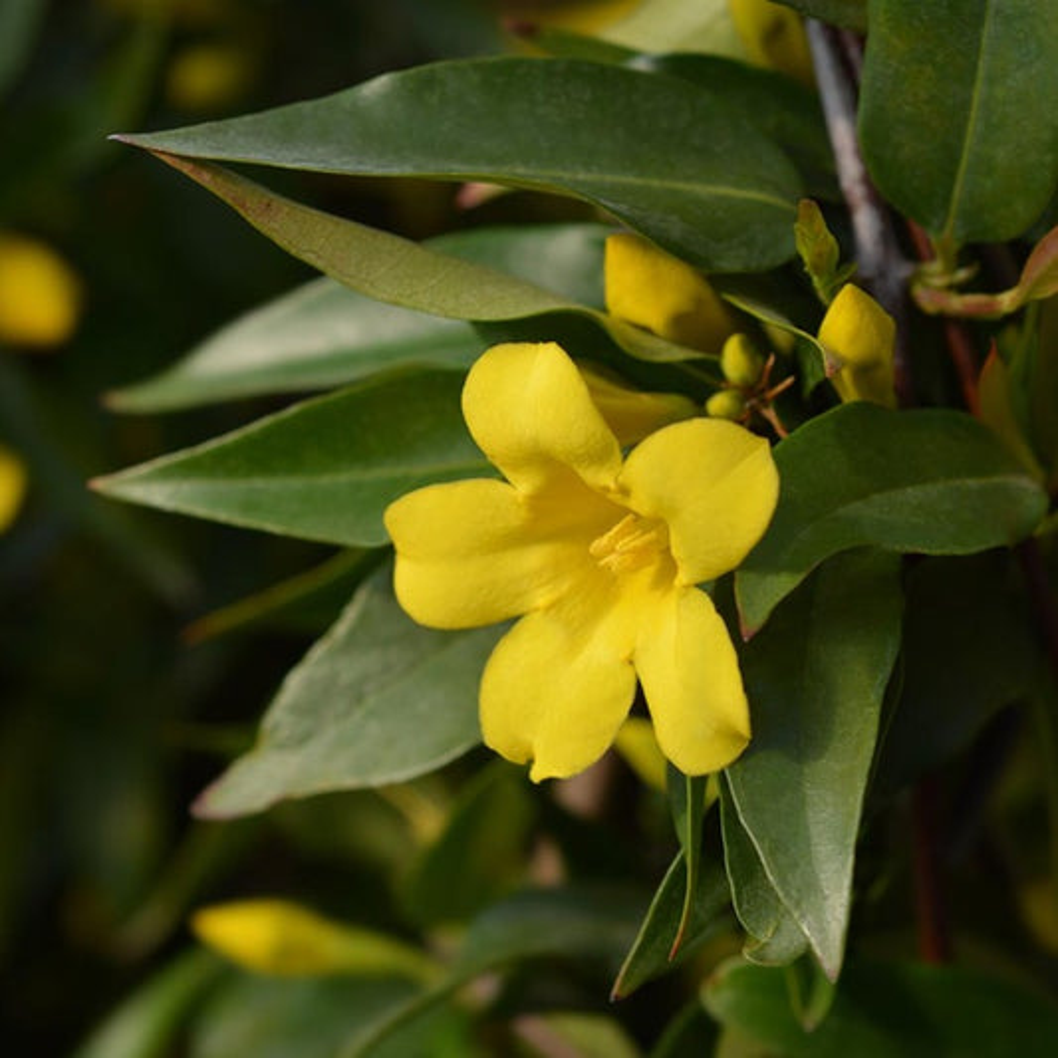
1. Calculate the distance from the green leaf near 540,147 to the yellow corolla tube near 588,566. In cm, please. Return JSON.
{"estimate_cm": 3.1}
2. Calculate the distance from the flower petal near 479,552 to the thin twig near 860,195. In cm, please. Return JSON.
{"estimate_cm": 4.2}
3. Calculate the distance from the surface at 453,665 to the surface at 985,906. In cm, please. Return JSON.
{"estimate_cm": 8.0}
